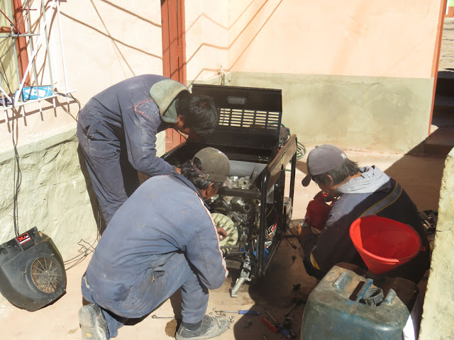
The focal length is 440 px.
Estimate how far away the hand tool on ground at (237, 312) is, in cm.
338.1
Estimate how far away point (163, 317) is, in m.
3.342
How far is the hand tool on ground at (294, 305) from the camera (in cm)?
350.8
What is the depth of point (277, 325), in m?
3.174
